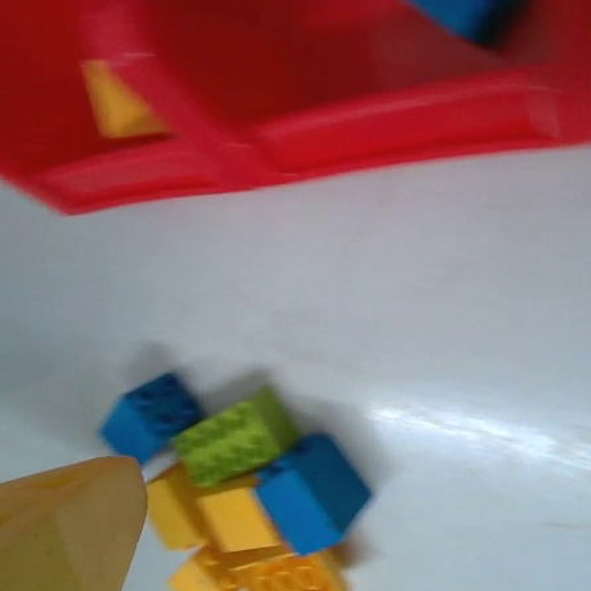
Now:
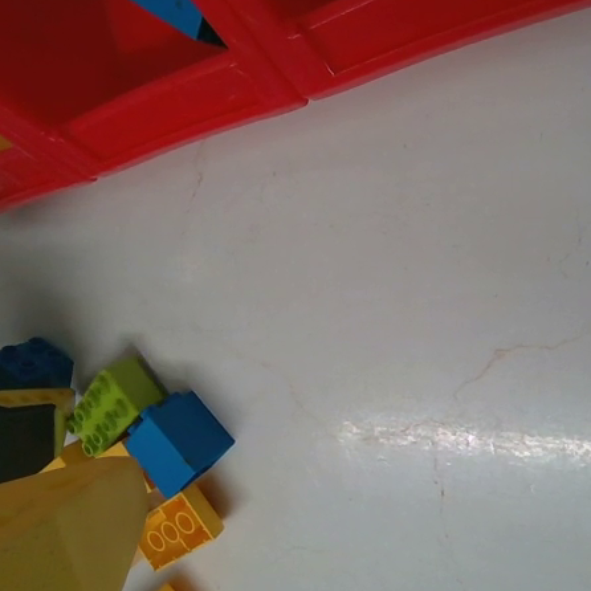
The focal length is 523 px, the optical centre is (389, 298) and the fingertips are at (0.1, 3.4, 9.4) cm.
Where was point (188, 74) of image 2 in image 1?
[458, 89]
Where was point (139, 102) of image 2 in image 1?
[371, 114]
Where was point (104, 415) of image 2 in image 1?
[229, 449]
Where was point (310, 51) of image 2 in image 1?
out of view
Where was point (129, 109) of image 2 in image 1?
[352, 120]
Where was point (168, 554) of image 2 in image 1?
out of view
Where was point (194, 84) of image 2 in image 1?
[461, 102]
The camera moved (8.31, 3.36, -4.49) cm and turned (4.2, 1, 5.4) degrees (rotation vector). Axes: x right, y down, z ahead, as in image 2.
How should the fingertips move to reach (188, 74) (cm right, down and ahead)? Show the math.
Match in image 1: (458, 89)
Lens distortion: small
Without the rotation = (458, 89) rotated by (-4.2, -1, -5.4) degrees = (429, 128)
Shift in x = 429 - 188 = 241 px
Pixels from centre = 429 - 389 = 40 px
Depth = (focal length · move right - pixels from centre · move ahead) / shift = (523 · 8.31 - 40 · (-4.49)) / 241 = (4346.13 - (-179.6)) / 241 = 4525.73 / 241 = 18.8 cm
Right of the camera = (x - centre x) · depth / focal length = (188 - 389) · 18.8 / 523 = -7.2 cm
Down from the camera = (y - centre y) · depth / focal length = (74 - 298) · 18.8 / 523 = -8.1 cm
From the fingertips = (right, down, depth) - fingertips = (-7.2, -8.1, 18.8) - (0.1, 3.4, 9.4) = (-7.3, -11.5, 9.4) cm
Between the fingers? no
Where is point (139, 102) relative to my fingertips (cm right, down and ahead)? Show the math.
Match in image 1: (371, 114)
Lens distortion: small
Without the rotation = (371, 114) rotated by (-4.2, -1, -5.4) degrees = (347, 159)
Shift in x = 347 - 139 = 208 px
Pixels from centre = 347 - 389 = -42 px
Depth = (focal length · move right - pixels from centre · move ahead) / shift = (523 · 8.31 - (-42) · (-4.49)) / 208 = (4346.13 - 188.58) / 208 = 4157.55 / 208 = 20.0 cm
Right of the camera ≈ -9.7 cm
Down from the camera ≈ -7.6 cm
From the fingertips = (right, down, depth) - fingertips = (-9.7, -7.6, 20.0) - (0.1, 3.4, 9.4) = (-9.8, -11.0, 10.6) cm
Between the fingers? no
